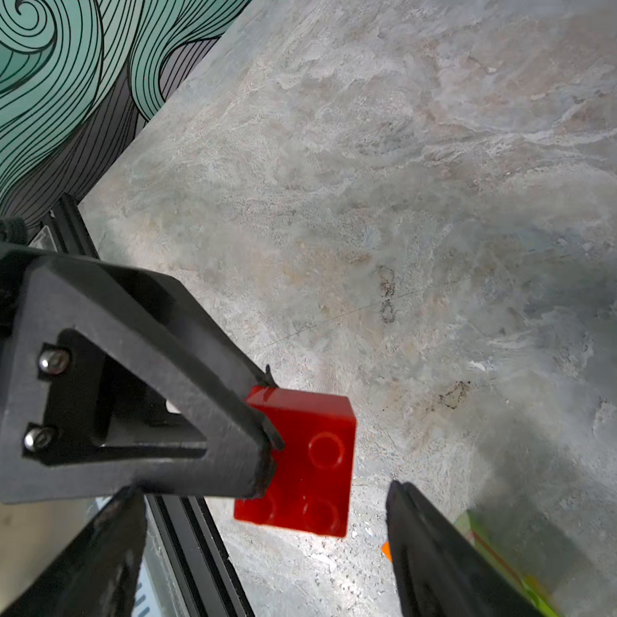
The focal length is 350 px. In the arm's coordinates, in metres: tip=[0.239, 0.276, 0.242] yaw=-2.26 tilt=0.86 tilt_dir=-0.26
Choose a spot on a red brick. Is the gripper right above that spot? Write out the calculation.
Red brick: pixel (312, 464)
Going straight down, the gripper lands at: (261, 502)
Gap right in the image ≈ 0.013 m
Gap up in the image ≈ 0.009 m
Image right, in the arm's axes = (cos(yaw), sin(yaw)) = (cos(-2.26), sin(-2.26)) = (-0.636, -0.772)
Image up, in the arm's axes = (-sin(yaw), cos(yaw)) = (0.772, -0.636)
Move = gap right · image right + gap up · image up = 0.013 · (-0.636, -0.772) + 0.009 · (0.772, -0.636) = (-0.001, -0.016) m
New position = tip + move = (0.239, 0.276) + (-0.001, -0.016) = (0.238, 0.260) m
Distance to move = √((-0.001)² + (-0.016)²) = 0.016 m
Lined up (within 0.02 m)? 0.016 < 0.02, so yes
